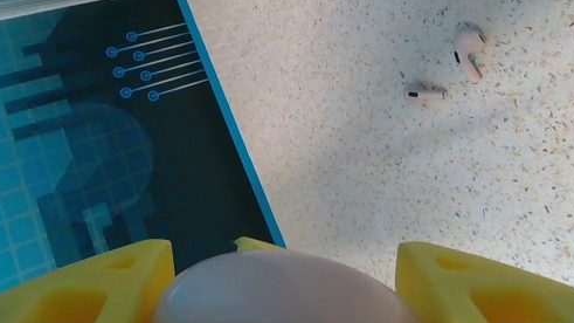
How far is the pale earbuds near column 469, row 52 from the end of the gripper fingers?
0.21m
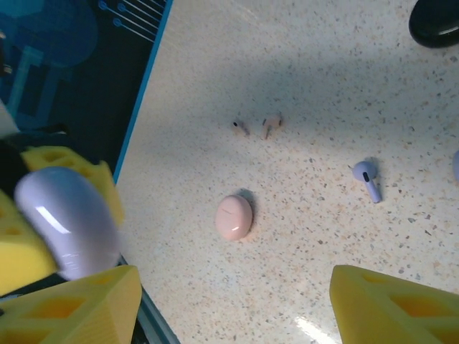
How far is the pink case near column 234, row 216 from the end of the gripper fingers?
0.20m
